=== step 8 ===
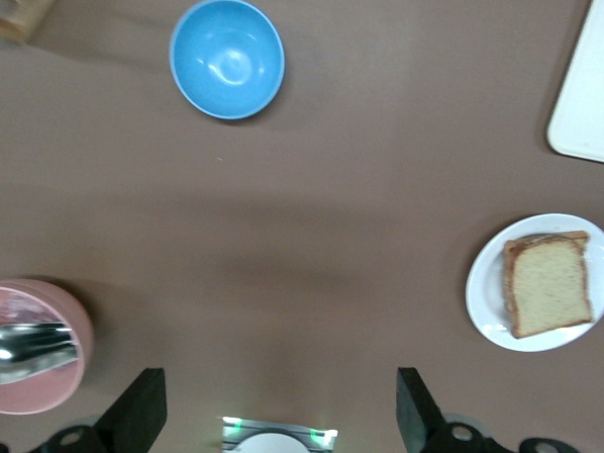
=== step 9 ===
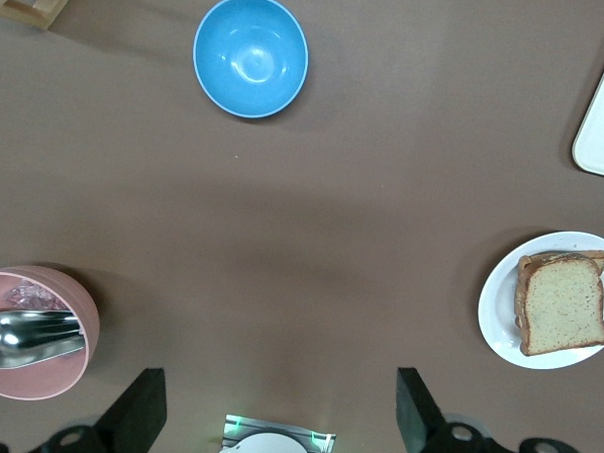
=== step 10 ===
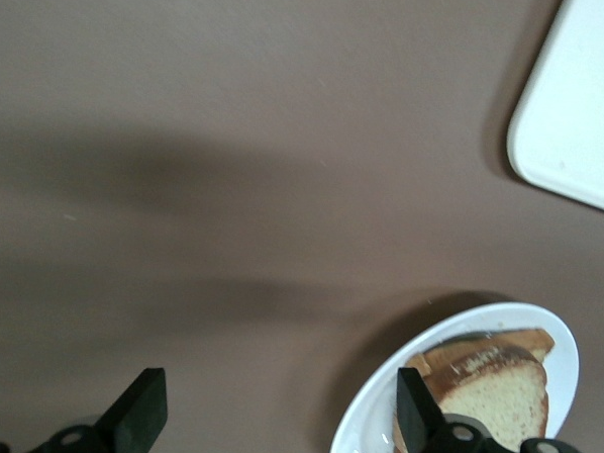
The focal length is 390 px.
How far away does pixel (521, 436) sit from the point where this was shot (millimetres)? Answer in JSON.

{"value_mm": 275}

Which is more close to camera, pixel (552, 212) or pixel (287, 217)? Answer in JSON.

{"value": "pixel (287, 217)"}

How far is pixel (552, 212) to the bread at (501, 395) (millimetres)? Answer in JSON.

{"value_mm": 144}

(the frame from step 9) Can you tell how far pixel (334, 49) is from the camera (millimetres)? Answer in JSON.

{"value_mm": 503}

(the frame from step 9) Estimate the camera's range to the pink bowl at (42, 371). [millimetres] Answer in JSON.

{"value_mm": 588}

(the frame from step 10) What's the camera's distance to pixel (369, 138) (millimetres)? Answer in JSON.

{"value_mm": 231}

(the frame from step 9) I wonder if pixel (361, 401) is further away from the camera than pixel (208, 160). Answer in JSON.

{"value": true}

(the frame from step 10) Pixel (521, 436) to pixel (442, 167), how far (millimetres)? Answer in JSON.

{"value_mm": 201}

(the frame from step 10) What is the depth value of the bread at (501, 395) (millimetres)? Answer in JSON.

{"value_mm": 257}

